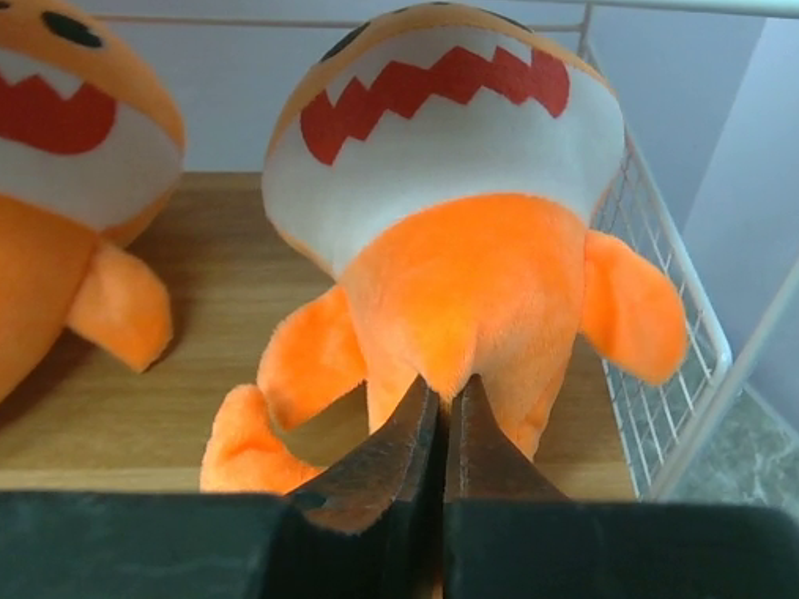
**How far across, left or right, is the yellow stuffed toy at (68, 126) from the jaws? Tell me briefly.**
About 13 centimeters left.

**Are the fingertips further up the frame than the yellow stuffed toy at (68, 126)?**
No.

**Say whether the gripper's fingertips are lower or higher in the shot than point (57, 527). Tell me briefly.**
The gripper's fingertips are higher in the shot.

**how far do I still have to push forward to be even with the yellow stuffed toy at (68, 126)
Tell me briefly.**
Approx. 9 centimeters.

